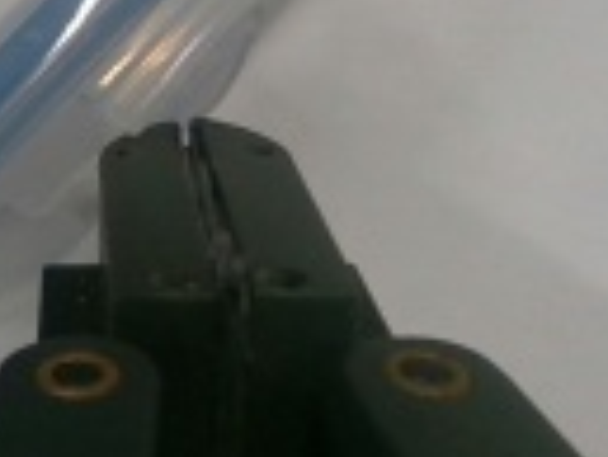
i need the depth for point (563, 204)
Maybe 135 millimeters.

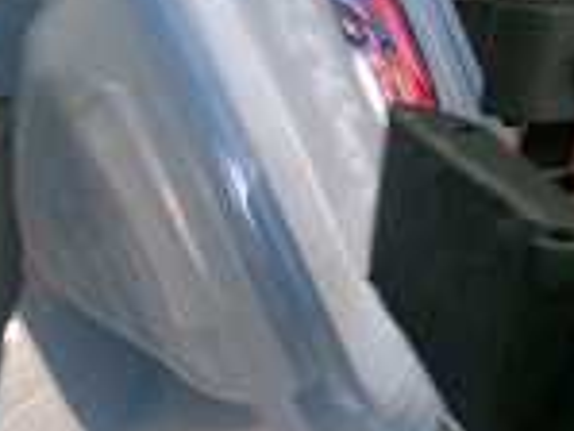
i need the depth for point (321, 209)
Maybe 125 millimeters.

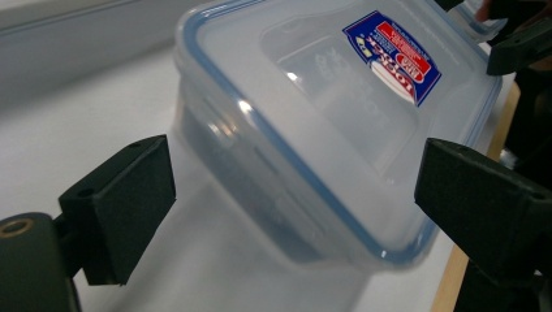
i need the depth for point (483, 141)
Maybe 285 millimeters.

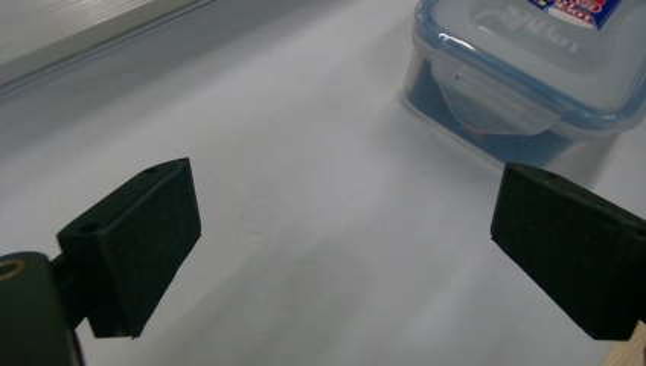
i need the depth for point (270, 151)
Maybe 159 millimeters.

